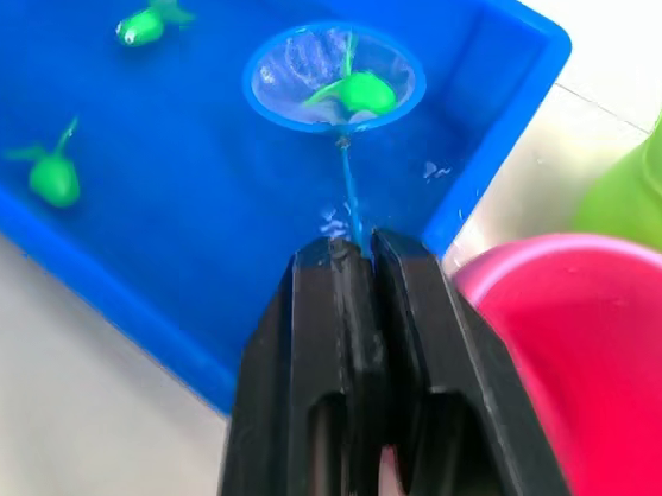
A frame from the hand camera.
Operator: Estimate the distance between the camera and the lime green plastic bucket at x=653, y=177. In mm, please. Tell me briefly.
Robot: Estimated at 178 millimeters.
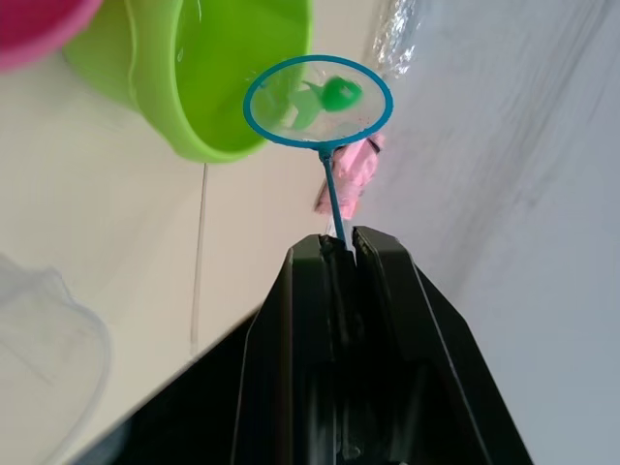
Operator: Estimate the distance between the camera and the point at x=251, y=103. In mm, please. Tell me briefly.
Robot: Estimated at 207 millimeters.
